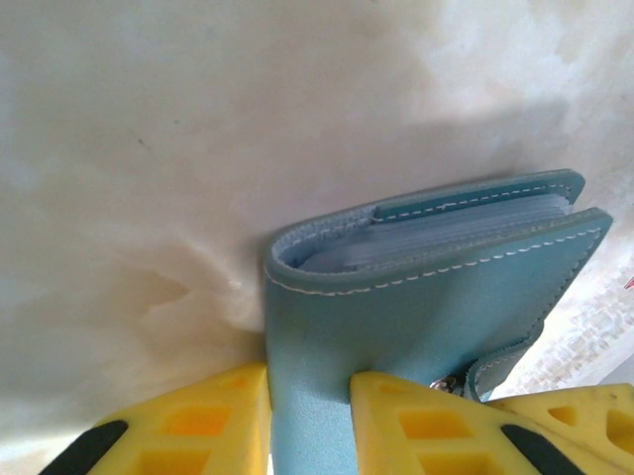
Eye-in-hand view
Q1. In this image, which is closer: pixel (315,416) or the folded cover at (426,297)?
A1. the folded cover at (426,297)

Q2. Find the distance between the folded cover at (426,297) and pixel (135,227). Use cm.
A2. approximately 5.0cm

Q3. Checking: how far is pixel (135,227) from my camera right now in cm?
A3. approximately 5.6cm

